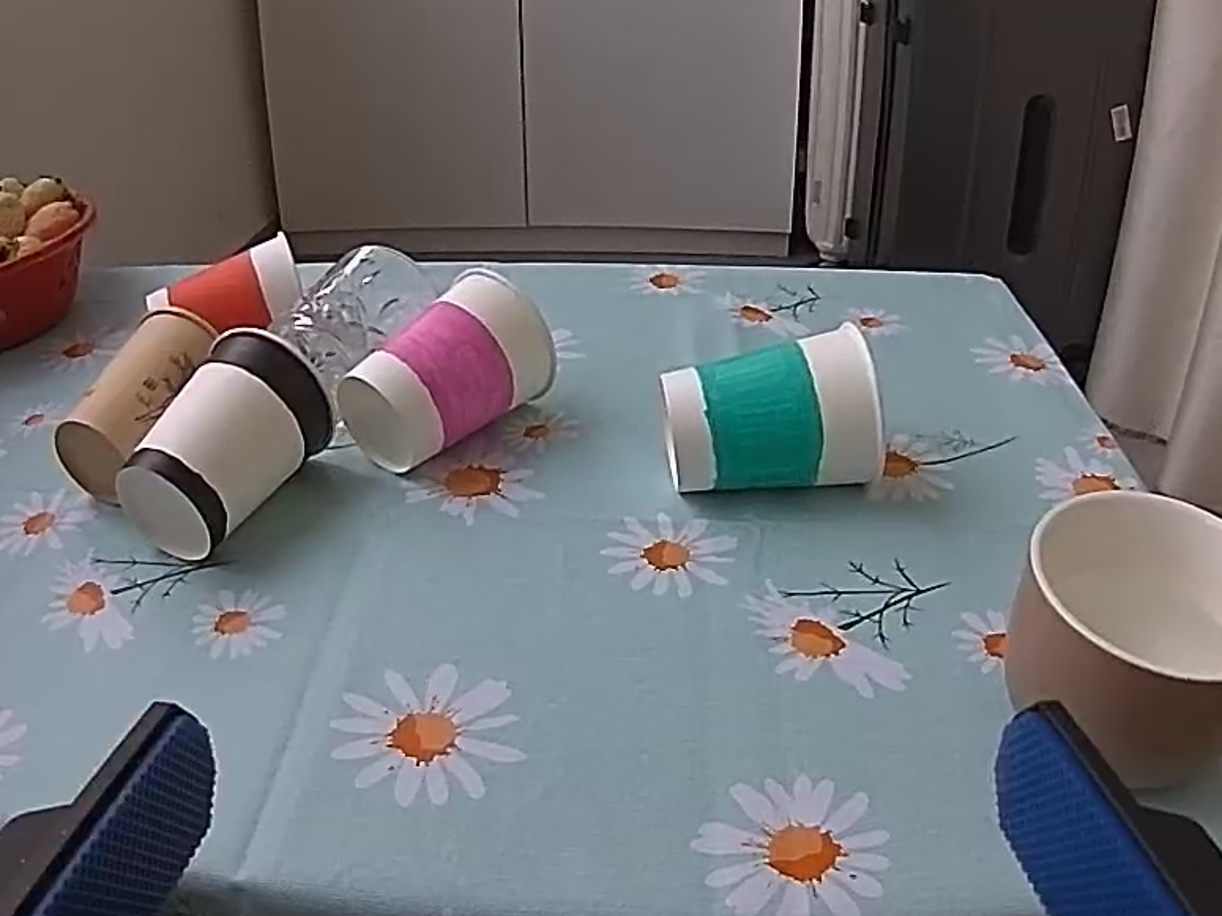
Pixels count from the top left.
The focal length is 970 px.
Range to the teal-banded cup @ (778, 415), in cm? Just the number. 40.4
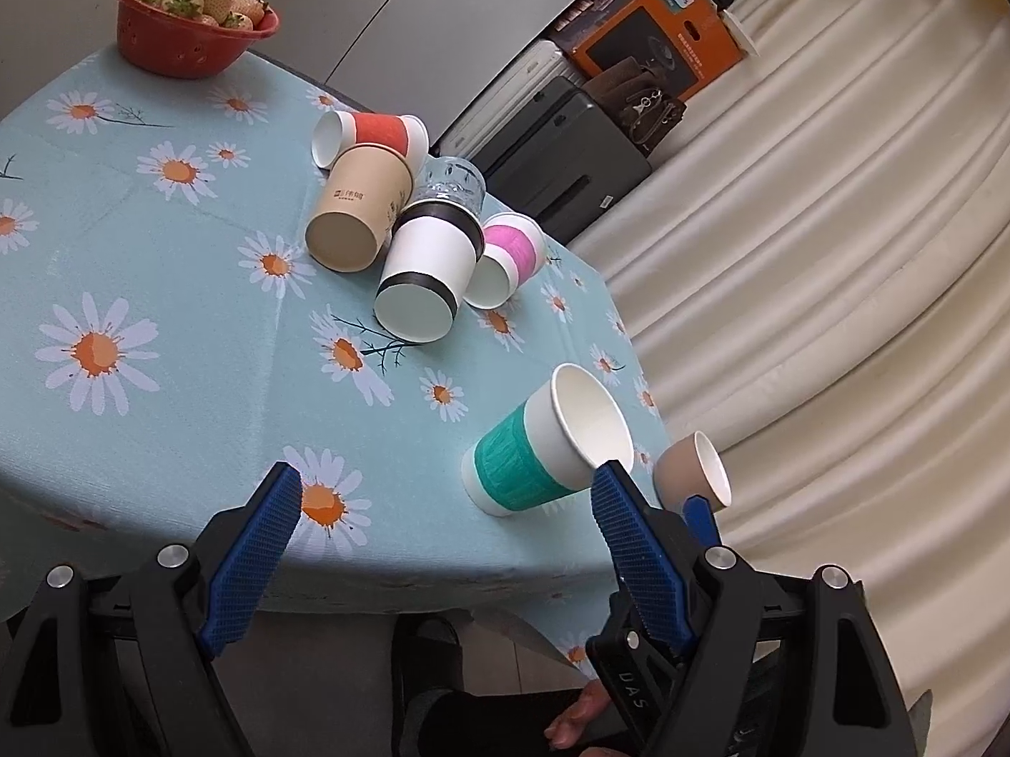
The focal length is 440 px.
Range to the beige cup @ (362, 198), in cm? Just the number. 27.2
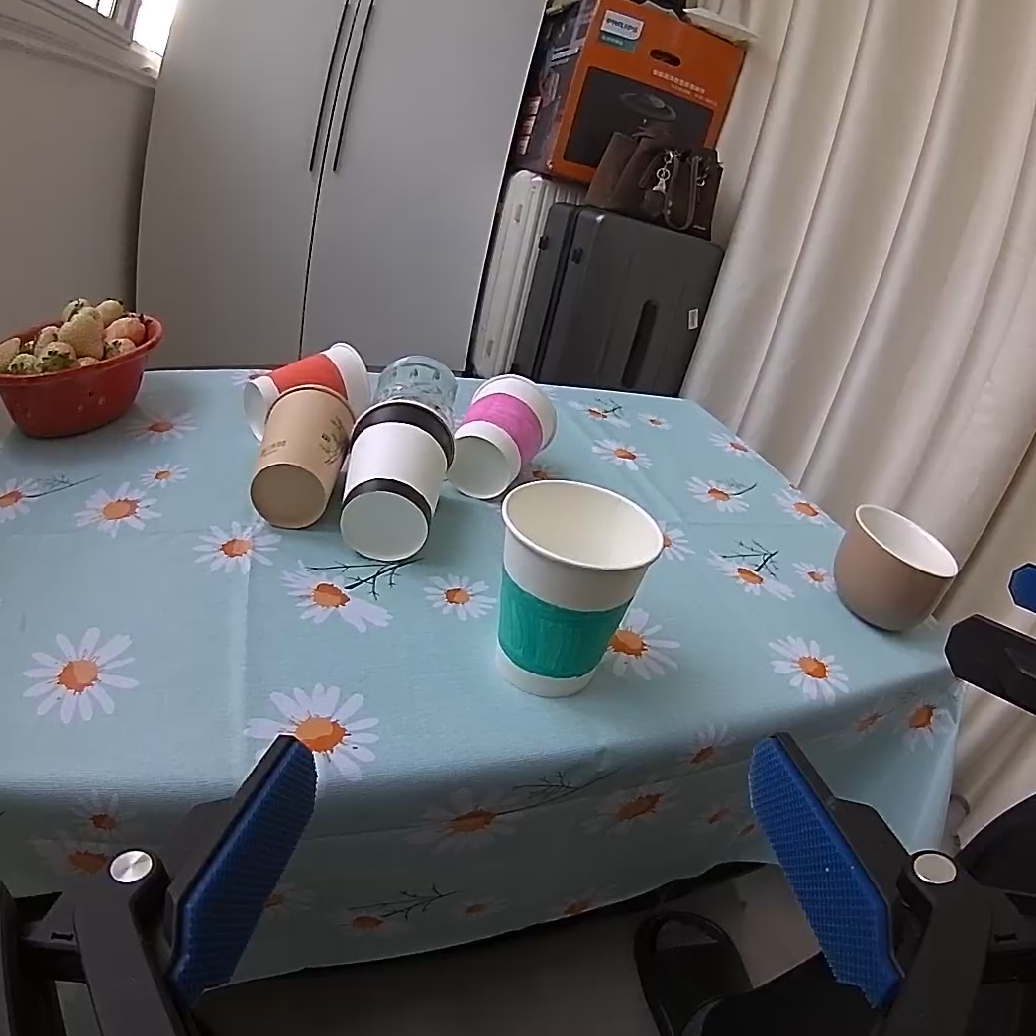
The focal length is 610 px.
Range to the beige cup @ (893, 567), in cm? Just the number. 39.0
